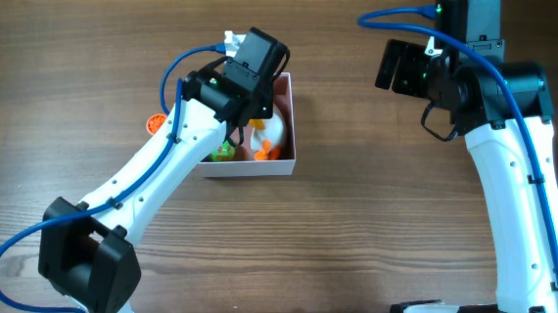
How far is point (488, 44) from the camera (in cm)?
46.7
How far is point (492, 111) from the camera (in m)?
0.417
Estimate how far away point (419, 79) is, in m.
0.582
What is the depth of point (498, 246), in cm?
43.5
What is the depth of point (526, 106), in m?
0.418
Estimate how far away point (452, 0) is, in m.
0.475
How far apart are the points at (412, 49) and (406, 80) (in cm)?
4.1
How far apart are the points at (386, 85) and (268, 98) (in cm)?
17.6
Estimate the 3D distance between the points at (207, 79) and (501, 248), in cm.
35.8
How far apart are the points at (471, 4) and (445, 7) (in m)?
0.033
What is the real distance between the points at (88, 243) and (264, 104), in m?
0.347
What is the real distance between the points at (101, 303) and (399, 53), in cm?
49.1
